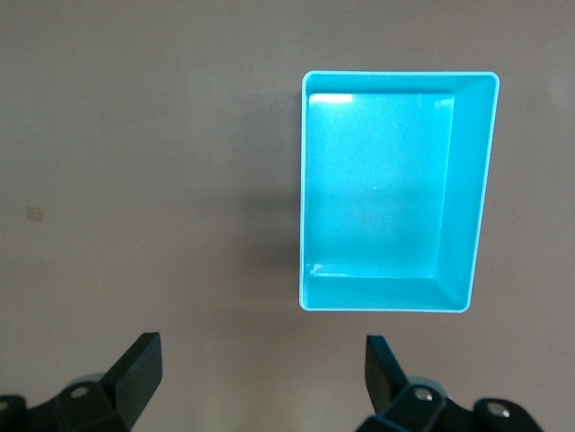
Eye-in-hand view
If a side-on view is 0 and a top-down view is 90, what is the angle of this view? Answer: Roughly 77°
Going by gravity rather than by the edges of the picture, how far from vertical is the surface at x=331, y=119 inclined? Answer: Roughly 89°
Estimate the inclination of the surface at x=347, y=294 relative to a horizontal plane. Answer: Roughly 88°
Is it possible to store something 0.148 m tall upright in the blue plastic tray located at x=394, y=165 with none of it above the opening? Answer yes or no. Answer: No
